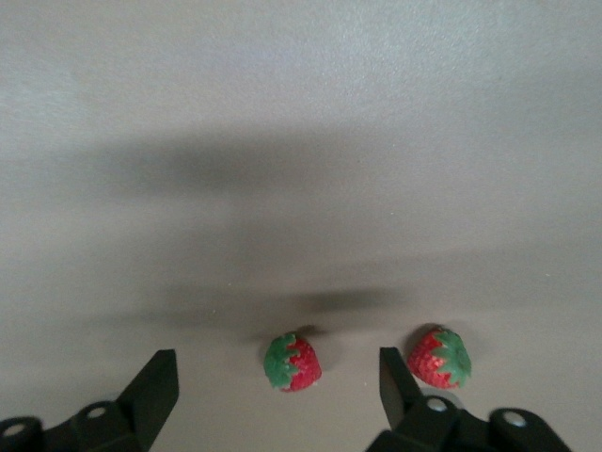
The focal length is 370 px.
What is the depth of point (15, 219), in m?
0.20
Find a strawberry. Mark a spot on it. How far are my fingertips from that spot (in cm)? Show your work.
Where the fingertips would meet: pixel (279, 360), depth ≈ 16.4 cm
Strawberry: pixel (439, 362), depth ≈ 19.3 cm
Forward = object depth - fingertip depth = 19.3 - 16.4 = 2.9 cm
Right of the fingertips ≈ 8.3 cm
Down from the fingertips ≈ 1.2 cm
Distance = sqrt(forward^2 + right^2 + down^2) = sqrt(2.9^2 + 8.3^2 + 1.2^2) = 8.9 cm
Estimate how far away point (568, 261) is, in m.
0.19
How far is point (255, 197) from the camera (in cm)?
18.7
